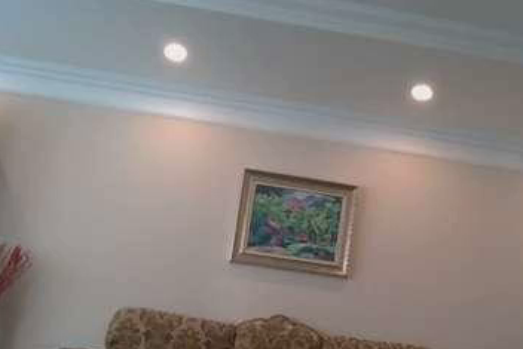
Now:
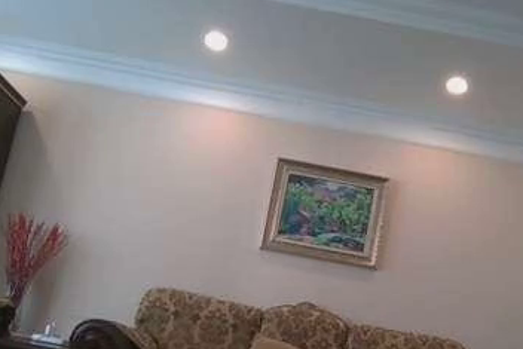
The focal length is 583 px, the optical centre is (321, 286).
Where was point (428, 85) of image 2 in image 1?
[394, 92]
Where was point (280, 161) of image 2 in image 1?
[246, 171]
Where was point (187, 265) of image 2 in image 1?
[156, 281]
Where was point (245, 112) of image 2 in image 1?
[209, 122]
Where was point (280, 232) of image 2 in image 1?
[249, 244]
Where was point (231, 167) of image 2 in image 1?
[196, 179]
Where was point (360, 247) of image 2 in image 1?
[330, 256]
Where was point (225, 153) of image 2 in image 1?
[189, 165]
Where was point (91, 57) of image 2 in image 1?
[45, 69]
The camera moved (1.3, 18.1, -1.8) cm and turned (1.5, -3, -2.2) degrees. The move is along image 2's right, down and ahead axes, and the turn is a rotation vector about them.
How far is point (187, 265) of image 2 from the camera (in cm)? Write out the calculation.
In image 1: (156, 281)
Lens distortion: small
Without the rotation = (156, 281) rotated by (-1.5, 3, 2.2) degrees = (189, 291)
Shift in y = 291 − 265 = 26 px
Pixels from centre = 291 − 286 = 5 px
Depth = (focal length × move down − pixels from centre × move ahead) / shift = (583 × 18.1 − 5 × (-1.8)) / 26 = (10552.3 − (-9)) / 26 = 10561.3 / 26 = 406.2 cm
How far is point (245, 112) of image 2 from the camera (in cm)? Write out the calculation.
In image 1: (209, 122)
Lens distortion: small
Without the rotation = (209, 122) rotated by (-1.5, 3, 2.2) degrees = (247, 136)
Shift in y = 136 − 112 = 24 px
Pixels from centre = 136 − 286 = -150 px
Depth = (focal length × move down − pixels from centre × move ahead) / shift = (583 × 18.1 − (-150) × (-1.8)) / 24 = (10552.3 − 270) / 24 = 10282.3 / 24 = 428.4 cm
